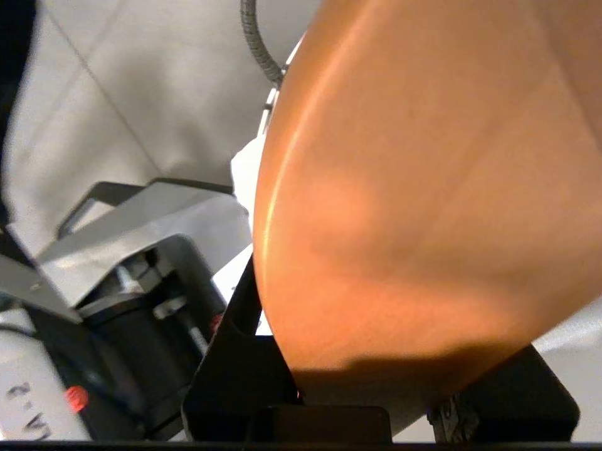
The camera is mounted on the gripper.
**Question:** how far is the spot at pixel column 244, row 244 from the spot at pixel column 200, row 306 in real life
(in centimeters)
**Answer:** I'd say 10.5 centimeters.

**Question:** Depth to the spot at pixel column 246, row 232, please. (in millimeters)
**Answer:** Maybe 513 millimeters.

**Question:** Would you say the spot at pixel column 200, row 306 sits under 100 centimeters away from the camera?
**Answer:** Yes

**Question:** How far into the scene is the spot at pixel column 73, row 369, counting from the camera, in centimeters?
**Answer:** Depth: 37.9 centimeters.

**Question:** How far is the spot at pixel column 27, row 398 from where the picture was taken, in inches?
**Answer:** It's 13.7 inches away.

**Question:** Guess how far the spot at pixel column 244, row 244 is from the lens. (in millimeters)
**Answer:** 515 millimeters from the camera.

